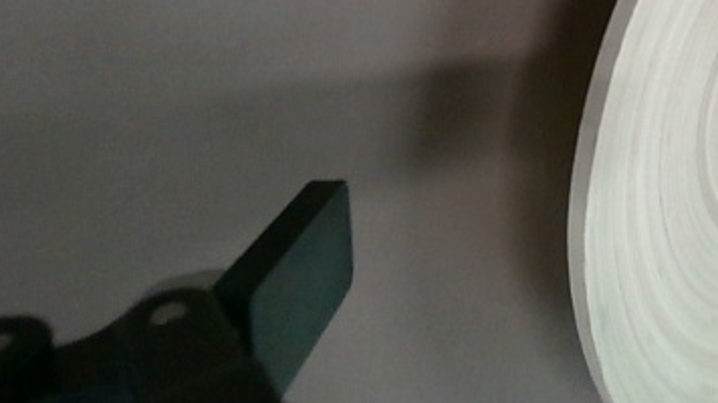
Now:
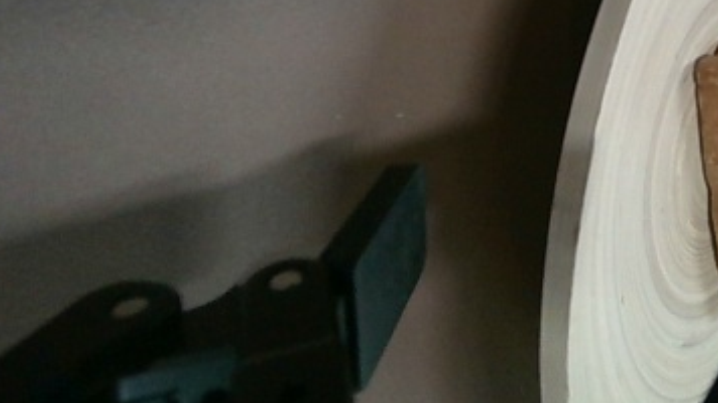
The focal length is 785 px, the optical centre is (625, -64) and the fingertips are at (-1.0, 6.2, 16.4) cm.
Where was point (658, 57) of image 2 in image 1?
[713, 14]
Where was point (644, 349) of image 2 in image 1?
[691, 256]
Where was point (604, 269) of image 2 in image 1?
[645, 179]
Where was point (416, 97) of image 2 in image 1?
[493, 29]
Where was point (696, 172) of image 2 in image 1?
out of view
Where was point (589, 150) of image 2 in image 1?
[609, 81]
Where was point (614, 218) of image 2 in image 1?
[660, 141]
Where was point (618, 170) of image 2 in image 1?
[665, 103]
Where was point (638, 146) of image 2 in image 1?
[690, 87]
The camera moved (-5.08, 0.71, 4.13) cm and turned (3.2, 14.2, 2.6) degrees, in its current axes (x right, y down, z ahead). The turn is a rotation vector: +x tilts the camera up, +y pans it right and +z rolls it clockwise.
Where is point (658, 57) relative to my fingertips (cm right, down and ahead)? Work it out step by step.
In image 1: (713, 14)
Lens distortion: small
Without the rotation = (713, 14) rotated by (-3.2, -14.2, -2.6) degrees = (522, 59)
Disparity in x = 522 − 658 = -136 px
Pixels from centre = 522 − 625 = -103 px
Depth = (focal length × move right − pixels from centre × move ahead) / disparity = (785 × (-5.08) − (-103) × 4.13) / (-136) = (-3987.8 − (-425.39)) / (-136) = -3562.41 / (-136) = 26.2 cm
Right of the camera = (x − centre x) × depth / focal length = (658 − 625) × 26.2 / 785 = 1.1 cm
Down from the camera = (y − centre y) × depth / focal length = (57 − (-64)) × 26.2 / 785 = 4.0 cm
Offset = (right, down, depth) − fingertips = (1.1, 4.0, 26.2) − (-1.0, 6.2, 16.4) = (2.1, -2.2, 9.8) cm
Would closing now pinch that exact spot? no
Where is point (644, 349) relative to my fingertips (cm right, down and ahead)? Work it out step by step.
In image 1: (691, 256)
Lens distortion: small
Without the rotation = (691, 256) rotated by (-3.2, -14.2, -2.6) degrees = (510, 312)
Disparity in x = 510 − 644 = -134 px
Pixels from centre = 510 − 625 = -115 px
Depth = (focal length × move right − pixels from centre × move ahead) / disparity = (785 × (-5.08) − (-115) × 4.13) / (-134) = (-3987.8 − (-474.95)) / (-134) = -3512.85 / (-134) = 26.2 cm
Right of the camera ≈ 0.6 cm
Down from the camera ≈ 13.9 cm
Offset = (right, down, depth) − fingertips = (0.6, 13.9, 26.2) − (-1.0, 6.2, 16.4) = (1.6, 7.7, 9.8) cm
Would closing now pinch that exact spot? no
